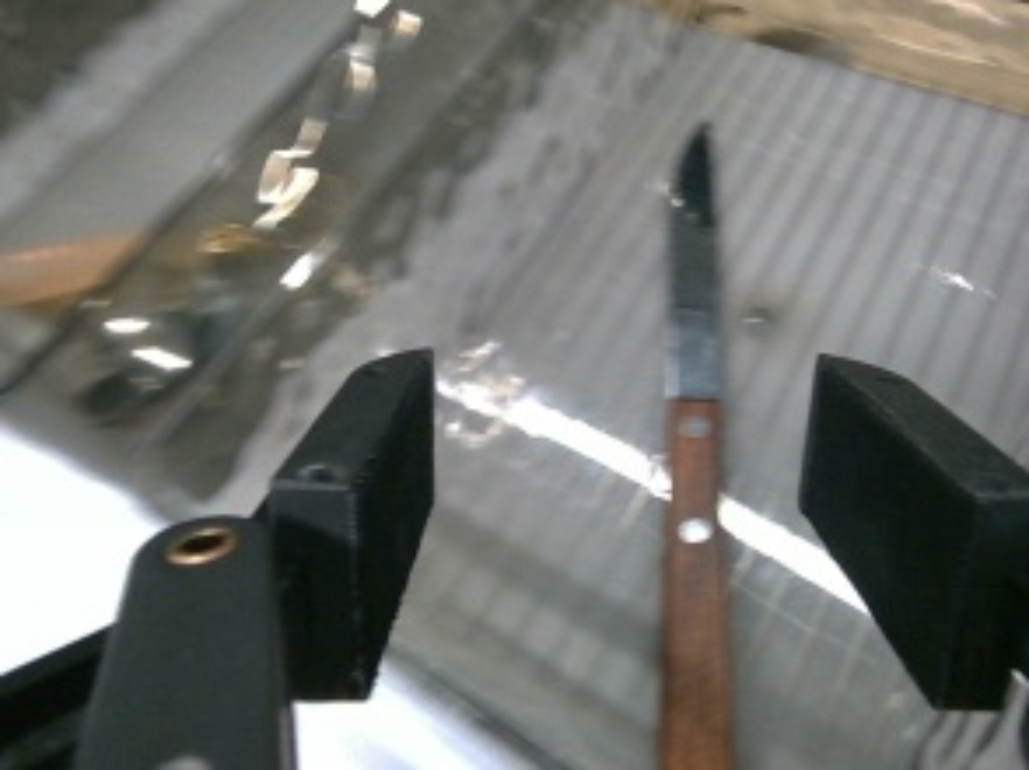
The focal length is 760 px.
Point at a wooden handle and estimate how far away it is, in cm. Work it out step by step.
Location: (698, 621)
Opposite edges: (663, 584), (726, 584)
Apparent size = 726 - 663 = 63 px
True size ≈ 1.5 cm
Distance from the camera = focal length · true size / apparent size = 760 · 1.5 / 63 = 18.1 cm
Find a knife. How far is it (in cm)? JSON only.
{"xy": [698, 404], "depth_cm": 21.1}
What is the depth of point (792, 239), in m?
0.237
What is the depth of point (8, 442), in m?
0.237
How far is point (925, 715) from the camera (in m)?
0.170
